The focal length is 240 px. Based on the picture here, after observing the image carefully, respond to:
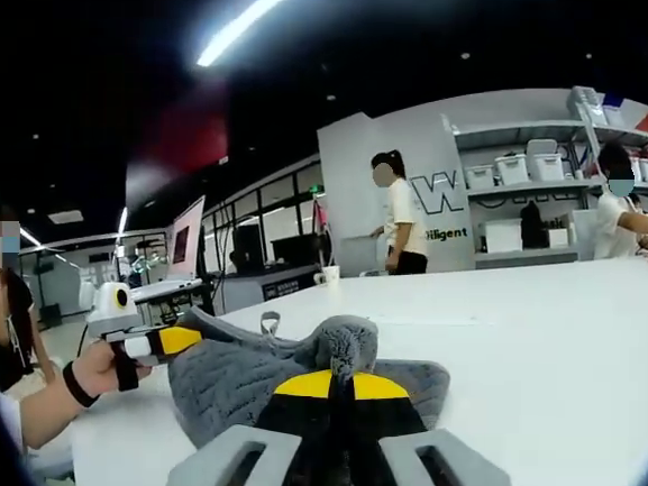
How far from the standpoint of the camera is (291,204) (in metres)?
4.147

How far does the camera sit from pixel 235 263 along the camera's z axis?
280.7 centimetres

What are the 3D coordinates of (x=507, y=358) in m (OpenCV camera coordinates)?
(0.232, 0.142, 0.207)

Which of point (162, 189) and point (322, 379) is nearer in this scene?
point (322, 379)

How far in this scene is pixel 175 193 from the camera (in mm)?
646

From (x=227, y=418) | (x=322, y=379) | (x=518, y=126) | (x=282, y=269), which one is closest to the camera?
(x=322, y=379)

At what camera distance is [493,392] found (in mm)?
159

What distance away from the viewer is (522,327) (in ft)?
0.881

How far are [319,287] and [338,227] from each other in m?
1.926

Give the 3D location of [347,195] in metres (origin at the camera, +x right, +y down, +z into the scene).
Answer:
(0.281, -0.571, 2.818)

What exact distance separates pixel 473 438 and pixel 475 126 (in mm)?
2941

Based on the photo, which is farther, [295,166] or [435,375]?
[295,166]

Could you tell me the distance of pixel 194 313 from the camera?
0.725ft

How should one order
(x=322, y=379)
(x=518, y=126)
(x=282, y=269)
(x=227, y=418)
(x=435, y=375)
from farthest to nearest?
(x=282, y=269)
(x=518, y=126)
(x=435, y=375)
(x=227, y=418)
(x=322, y=379)

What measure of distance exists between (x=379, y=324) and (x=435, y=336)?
13.2 cm

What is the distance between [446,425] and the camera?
139mm

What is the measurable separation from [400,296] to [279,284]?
1.866 m

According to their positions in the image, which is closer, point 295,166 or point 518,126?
point 518,126

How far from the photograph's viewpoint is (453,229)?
92.62 inches

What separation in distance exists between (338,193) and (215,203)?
3.718m

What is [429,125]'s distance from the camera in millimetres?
2387

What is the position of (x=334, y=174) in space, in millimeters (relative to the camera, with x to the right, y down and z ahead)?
(121, -861, 2892)

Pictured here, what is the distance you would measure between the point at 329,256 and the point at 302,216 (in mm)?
1373
